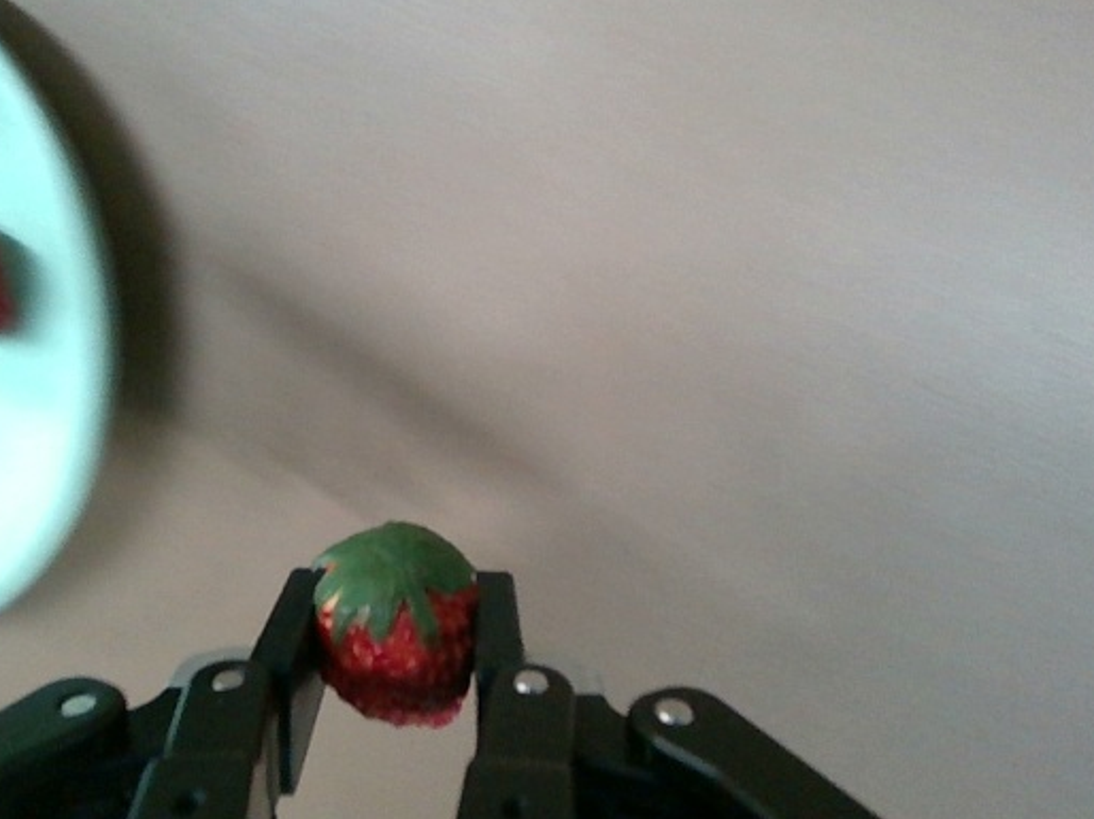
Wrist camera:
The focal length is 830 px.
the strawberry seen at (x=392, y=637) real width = 2.7 cm.
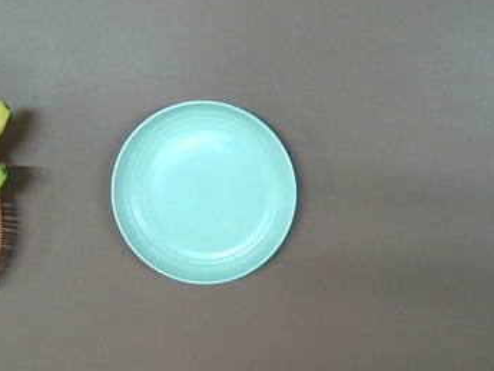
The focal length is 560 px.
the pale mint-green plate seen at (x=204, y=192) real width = 20.1 cm.
